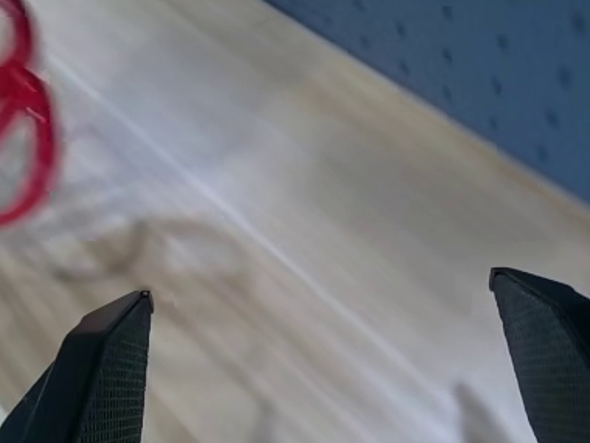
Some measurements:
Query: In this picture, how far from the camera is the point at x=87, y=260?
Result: 30 centimeters
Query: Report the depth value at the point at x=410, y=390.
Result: 25 centimeters
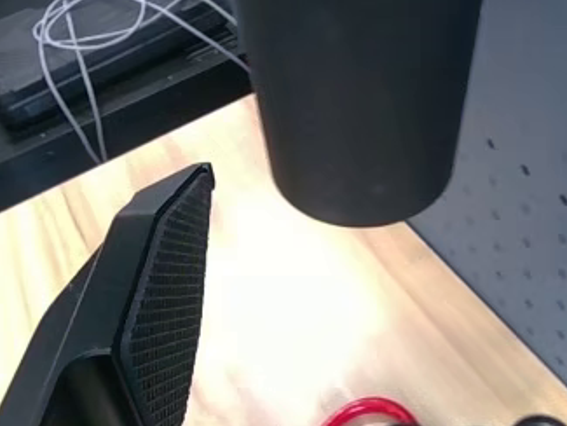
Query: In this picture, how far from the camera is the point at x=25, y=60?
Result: 81 centimeters
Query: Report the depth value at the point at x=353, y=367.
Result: 40 centimeters
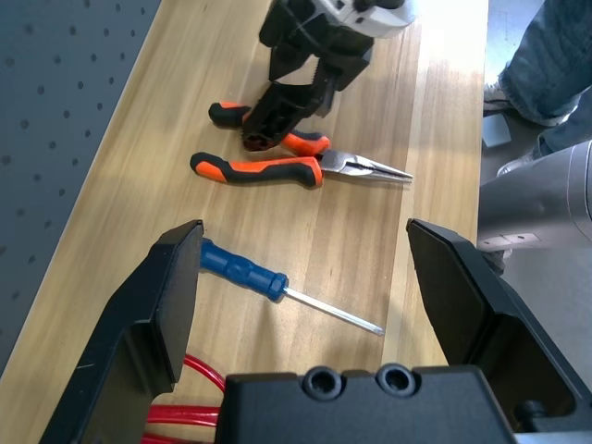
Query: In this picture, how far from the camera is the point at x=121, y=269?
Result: 26 centimeters
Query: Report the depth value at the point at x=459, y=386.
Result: 6 centimeters
